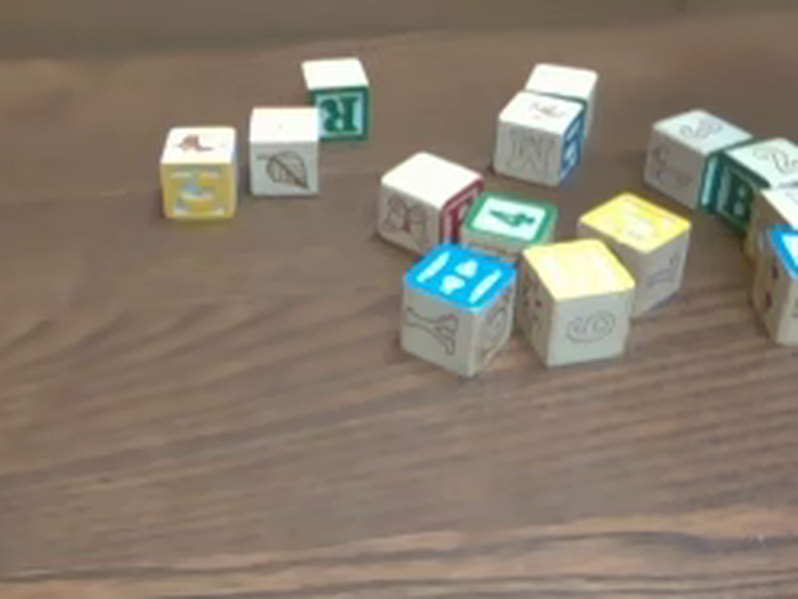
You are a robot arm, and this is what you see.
If you guide a person sharing the camera's view toward the numbered block at (632,225) by clock directions, with 12 straight ahead, is it closer to 3 o'clock or 9 o'clock?
Answer: 3 o'clock
Which half of the frame is the better place to drop a tool that must not touch the numbered block at (632,225), left or right?
Answer: left
